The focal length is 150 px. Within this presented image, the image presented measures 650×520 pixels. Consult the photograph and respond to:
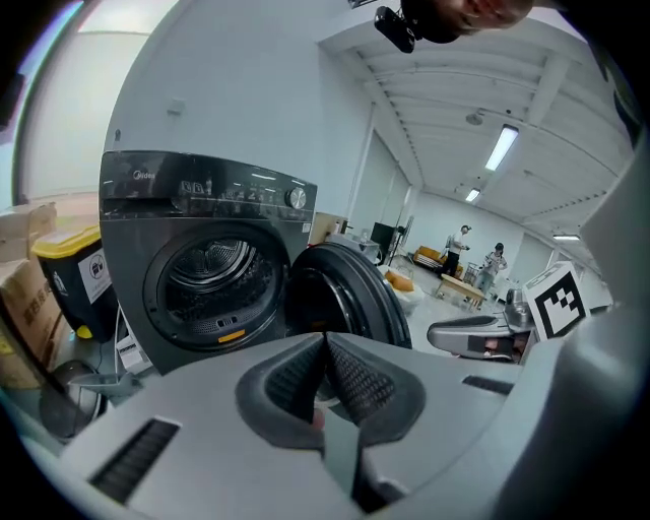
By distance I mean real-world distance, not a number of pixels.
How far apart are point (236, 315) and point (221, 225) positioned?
0.382 m

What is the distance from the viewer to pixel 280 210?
45.2 centimetres

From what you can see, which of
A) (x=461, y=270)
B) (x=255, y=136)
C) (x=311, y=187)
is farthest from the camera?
(x=461, y=270)

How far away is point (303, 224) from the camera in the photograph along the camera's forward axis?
1.806 ft

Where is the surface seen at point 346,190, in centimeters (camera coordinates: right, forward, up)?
(30.7, 199.4, 90.0)

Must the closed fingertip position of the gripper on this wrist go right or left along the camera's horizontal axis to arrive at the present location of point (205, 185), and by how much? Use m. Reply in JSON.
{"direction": "left", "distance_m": 0.272}

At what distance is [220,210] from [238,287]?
1.193ft

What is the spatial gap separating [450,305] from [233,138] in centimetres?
424.8

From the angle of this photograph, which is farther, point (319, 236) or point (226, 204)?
point (319, 236)

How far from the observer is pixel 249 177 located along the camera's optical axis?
342 mm

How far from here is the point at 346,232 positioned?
2.205m

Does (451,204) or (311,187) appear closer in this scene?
(311,187)

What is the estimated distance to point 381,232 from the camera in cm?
291.2

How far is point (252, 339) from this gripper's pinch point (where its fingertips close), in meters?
0.625

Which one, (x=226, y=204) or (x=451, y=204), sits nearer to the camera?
(x=226, y=204)

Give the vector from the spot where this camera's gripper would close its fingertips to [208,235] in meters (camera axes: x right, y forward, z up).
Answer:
(-0.290, 0.212, 0.105)

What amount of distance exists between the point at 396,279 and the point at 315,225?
5.096 ft

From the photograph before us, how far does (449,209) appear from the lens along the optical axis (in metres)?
4.654

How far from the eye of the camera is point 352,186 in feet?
6.747

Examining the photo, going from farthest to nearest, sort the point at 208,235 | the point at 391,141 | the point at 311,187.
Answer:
the point at 391,141, the point at 311,187, the point at 208,235

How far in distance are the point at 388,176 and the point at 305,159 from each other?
2.669 meters

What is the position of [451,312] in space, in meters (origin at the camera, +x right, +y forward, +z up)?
(2.462, 2.384, -1.091)

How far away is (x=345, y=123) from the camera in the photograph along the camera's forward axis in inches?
58.81

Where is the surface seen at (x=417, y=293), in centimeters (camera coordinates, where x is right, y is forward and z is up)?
(147.8, 217.8, -58.4)

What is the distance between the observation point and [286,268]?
576 mm

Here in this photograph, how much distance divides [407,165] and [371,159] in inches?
78.15

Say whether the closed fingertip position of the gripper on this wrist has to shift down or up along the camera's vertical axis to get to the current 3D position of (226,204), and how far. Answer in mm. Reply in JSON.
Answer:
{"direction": "up", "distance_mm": 178}
